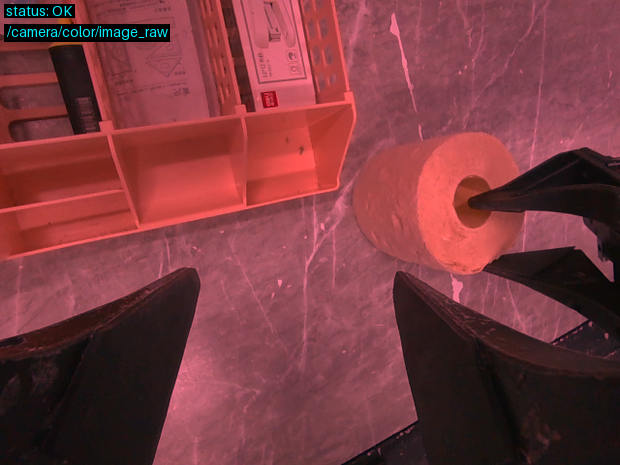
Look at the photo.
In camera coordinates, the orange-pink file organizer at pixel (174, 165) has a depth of 11.4 inches.
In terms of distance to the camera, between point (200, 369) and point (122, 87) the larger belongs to point (200, 369).
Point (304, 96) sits 12.2 inches from the camera.
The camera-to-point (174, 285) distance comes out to 5.0 inches.
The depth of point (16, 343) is 3.0 inches.
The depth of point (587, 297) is 9.6 inches.
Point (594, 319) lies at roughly 9.5 inches from the camera.
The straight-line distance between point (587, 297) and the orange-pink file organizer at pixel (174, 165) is 11.9 inches.
